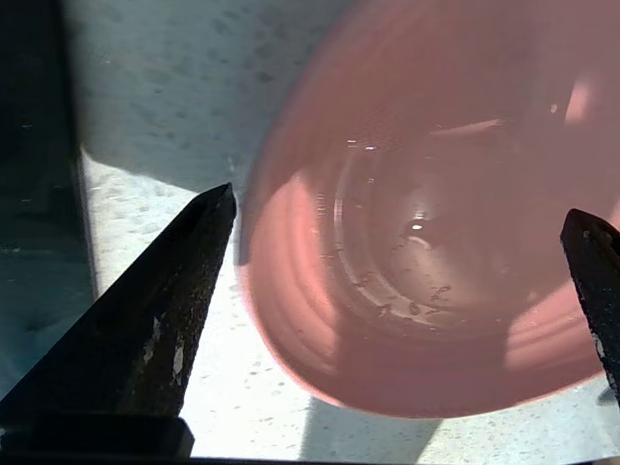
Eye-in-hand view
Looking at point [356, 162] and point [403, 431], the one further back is point [403, 431].
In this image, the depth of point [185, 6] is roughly 0.100 m.
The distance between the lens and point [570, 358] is 0.186 m.
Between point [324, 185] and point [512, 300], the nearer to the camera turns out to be point [324, 185].
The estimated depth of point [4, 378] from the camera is 0.161 m.
